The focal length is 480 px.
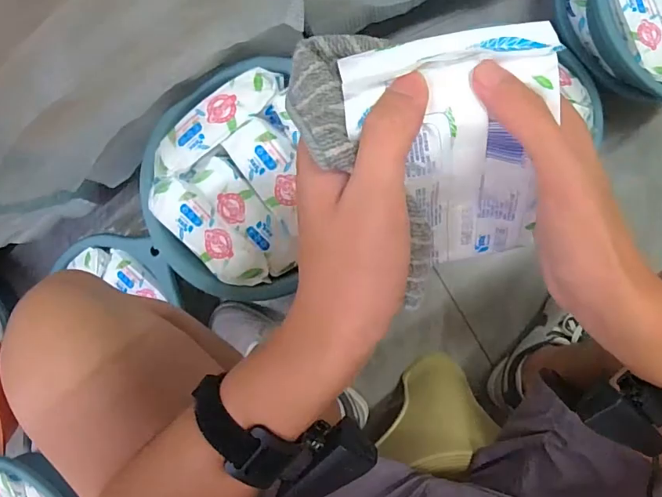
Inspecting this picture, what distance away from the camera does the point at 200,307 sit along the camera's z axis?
69.0 cm

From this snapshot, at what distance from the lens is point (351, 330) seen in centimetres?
21.8

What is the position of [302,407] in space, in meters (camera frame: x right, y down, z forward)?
(-0.016, 0.078, 0.231)

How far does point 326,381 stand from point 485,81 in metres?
0.158

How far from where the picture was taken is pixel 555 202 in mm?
198

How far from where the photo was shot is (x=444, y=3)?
698mm

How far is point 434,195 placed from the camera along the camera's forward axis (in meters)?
0.247

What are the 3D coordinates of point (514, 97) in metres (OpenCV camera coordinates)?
(0.076, -0.068, 0.194)

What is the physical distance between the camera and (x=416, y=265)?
266 mm

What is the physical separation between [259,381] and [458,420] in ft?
1.373

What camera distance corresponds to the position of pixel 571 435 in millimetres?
370

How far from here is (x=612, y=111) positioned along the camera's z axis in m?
0.680

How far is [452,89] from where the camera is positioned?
0.205 m

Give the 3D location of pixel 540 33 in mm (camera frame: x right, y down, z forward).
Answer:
(92, -106, 198)
